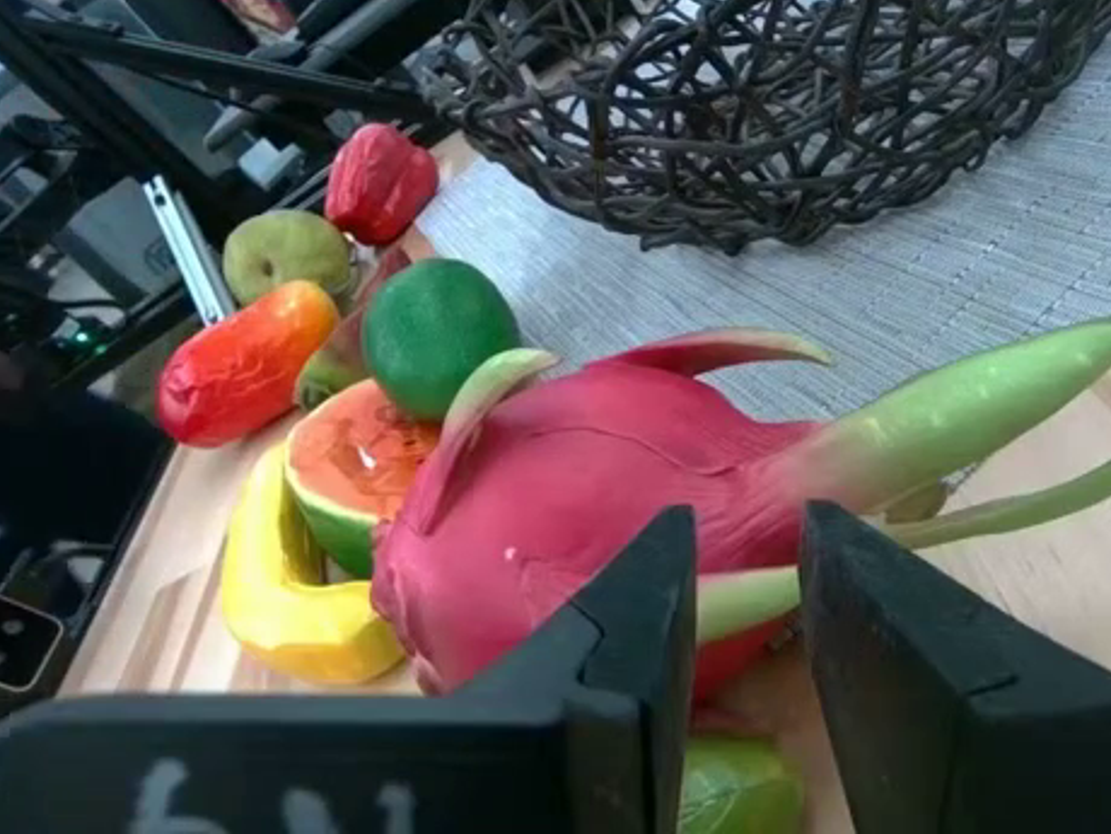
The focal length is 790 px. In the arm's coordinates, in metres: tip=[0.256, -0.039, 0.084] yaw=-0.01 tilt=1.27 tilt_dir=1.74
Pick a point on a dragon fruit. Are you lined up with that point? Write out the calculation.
Dragon fruit: pixel (595, 508)
Where the gripper would land if lowered straight down: (928, 777)
Gap right in the image ≈ -0.041 m
Gap up in the image ≈ 0.040 m
Image right, in the arm's axes = (cos(yaw), sin(yaw)) = (cos(-0.01), sin(-0.01)) = (1.000, -0.010)
Image up, in the arm's axes = (-sin(yaw), cos(yaw)) = (0.010, 1.000)
Move = gap right × image right + gap up × image up = -0.041 × (1.000, -0.010) + 0.040 × (0.010, 1.000) = (-0.041, 0.040) m
Target = tip + move = (0.256, -0.039) + (-0.041, 0.040) = (0.215, 0.001) m
Length of the move = √((-0.041)² + 0.040²) = 0.057 m
Lined up (within 0.02 m)? 0.057 ≥ 0.02, so no
